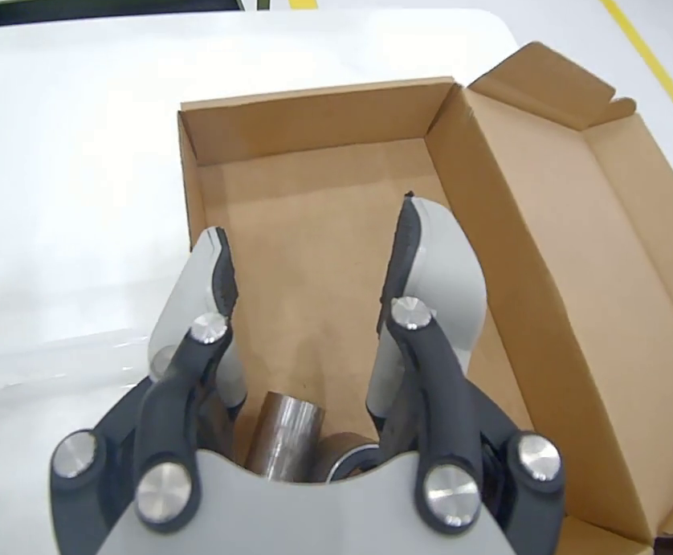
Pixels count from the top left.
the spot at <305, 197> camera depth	30 centimetres.
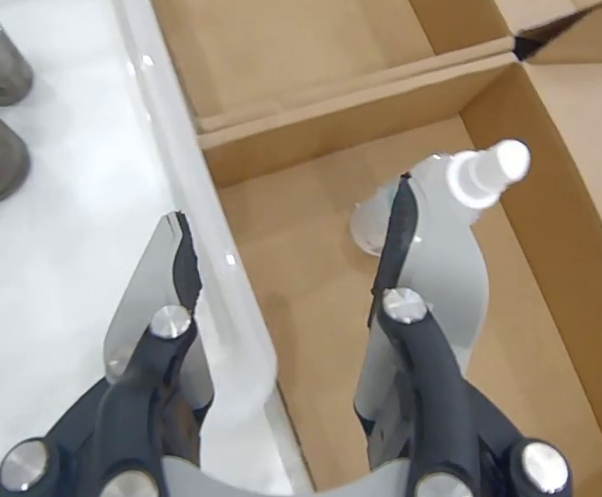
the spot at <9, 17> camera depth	27 centimetres.
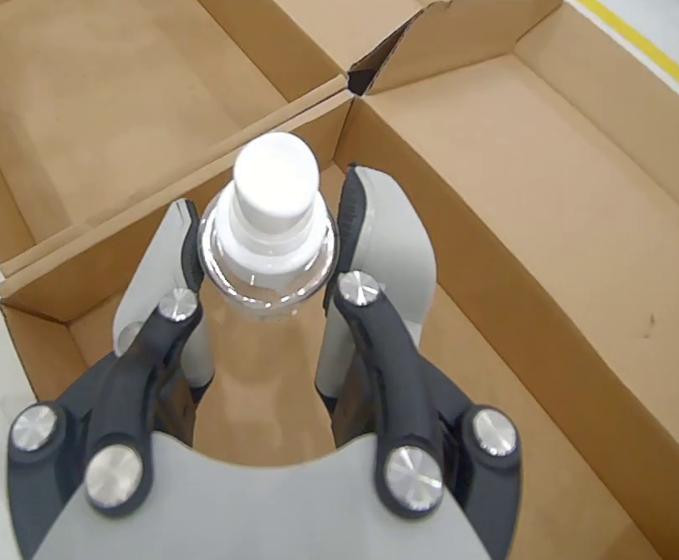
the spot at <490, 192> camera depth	22 centimetres.
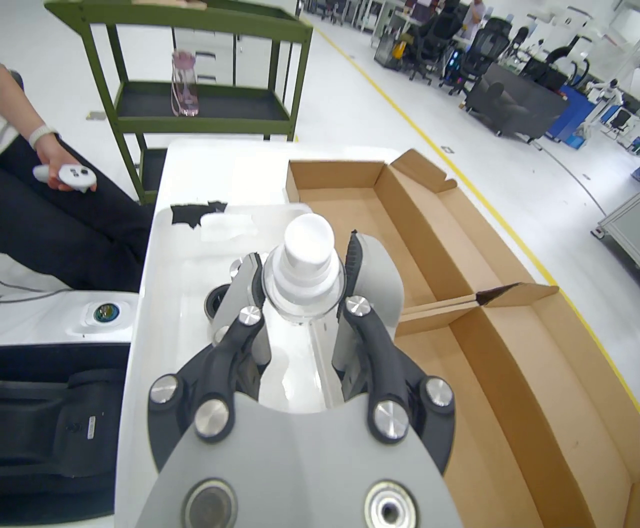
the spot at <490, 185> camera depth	197 centimetres.
